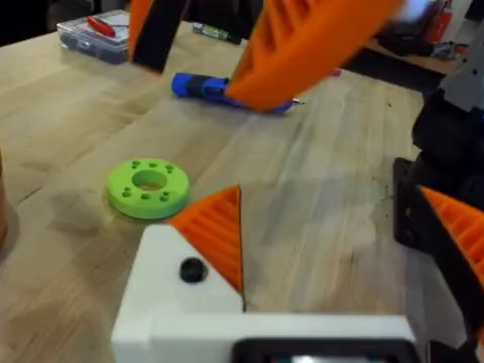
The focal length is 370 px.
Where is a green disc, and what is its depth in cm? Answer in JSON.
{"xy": [147, 180], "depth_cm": 42.3}
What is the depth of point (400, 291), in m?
0.371
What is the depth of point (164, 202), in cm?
38.8
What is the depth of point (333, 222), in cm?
43.7
